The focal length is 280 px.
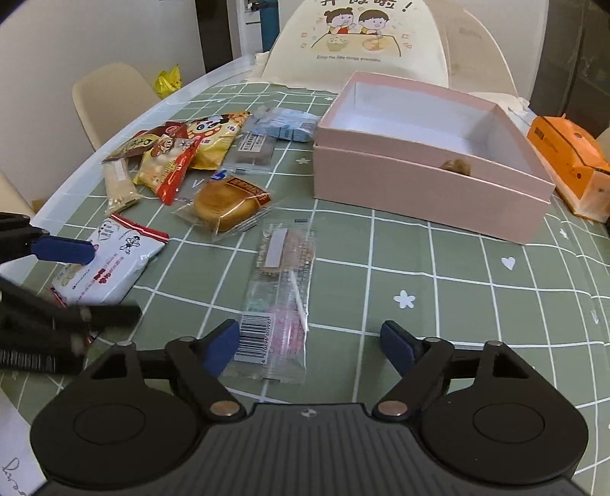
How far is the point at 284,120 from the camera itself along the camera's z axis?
0.313m

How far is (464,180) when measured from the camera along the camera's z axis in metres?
0.184

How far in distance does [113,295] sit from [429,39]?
0.558 metres

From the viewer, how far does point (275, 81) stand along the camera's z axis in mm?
473

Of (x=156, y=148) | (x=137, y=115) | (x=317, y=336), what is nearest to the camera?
(x=317, y=336)

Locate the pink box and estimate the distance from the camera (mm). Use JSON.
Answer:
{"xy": [427, 183], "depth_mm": 197}

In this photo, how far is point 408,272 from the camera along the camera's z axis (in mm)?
191

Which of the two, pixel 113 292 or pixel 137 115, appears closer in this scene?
pixel 113 292

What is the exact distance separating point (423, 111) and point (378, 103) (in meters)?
0.062

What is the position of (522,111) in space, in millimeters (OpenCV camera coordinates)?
(537, -366, 491)

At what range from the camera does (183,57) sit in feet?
6.903

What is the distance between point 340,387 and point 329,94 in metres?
0.447

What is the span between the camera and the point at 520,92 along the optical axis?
127.5 centimetres

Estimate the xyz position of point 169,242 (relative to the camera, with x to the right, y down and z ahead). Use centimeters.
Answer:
(-11.7, -1.3, 21.7)

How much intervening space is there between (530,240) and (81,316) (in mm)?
346

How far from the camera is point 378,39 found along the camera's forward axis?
0.378 metres

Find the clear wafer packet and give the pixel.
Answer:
(280, 301)

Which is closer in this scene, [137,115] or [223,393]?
[223,393]

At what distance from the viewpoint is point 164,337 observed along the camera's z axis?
0.533 feet
